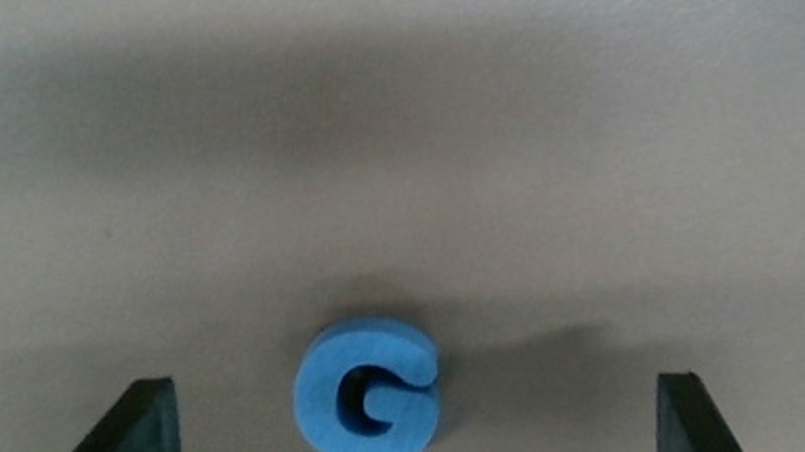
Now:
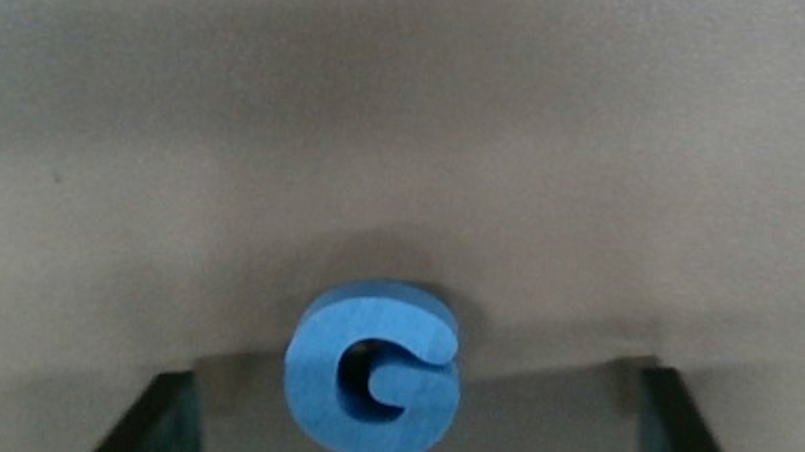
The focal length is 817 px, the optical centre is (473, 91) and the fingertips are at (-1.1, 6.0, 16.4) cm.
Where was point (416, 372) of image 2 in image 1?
[403, 393]
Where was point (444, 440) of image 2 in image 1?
[426, 449]
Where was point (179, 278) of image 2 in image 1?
[186, 289]
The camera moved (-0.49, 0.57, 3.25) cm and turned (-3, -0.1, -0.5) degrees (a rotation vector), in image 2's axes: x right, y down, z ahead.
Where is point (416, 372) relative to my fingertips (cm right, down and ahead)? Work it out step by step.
Same point in image 1: (403, 393)
Lens distortion: small
Without the rotation = (403, 393) rotated by (3, 0.1, 0.5) degrees = (403, 345)
Parallax in y = 345 − 372 = -27 px
Pixels from centre = 345 − 91 = 254 px
Depth = (focal length × move down − pixels from centre × move ahead) ÷ parallax = (817 × 0.57 − 254 × 3.25) ÷ (-27) = (465.69 − 825.5) ÷ (-27) = -359.81 ÷ (-27) = 13.3 cm
Right of the camera = (x − centre x) × depth ÷ focal length = (416 − 473) × 13.3 ÷ 817 = -0.9 cm
Down from the camera = (y − centre y) × depth ÷ focal length = (372 − 91) × 13.3 ÷ 817 = 4.6 cm
Offset = (right, down, depth) − fingertips = (-0.9, 4.6, 13.3) − (-1.1, 6.0, 16.4) = (0.2, -1.4, -3.1) cm
Between the fingers? maybe
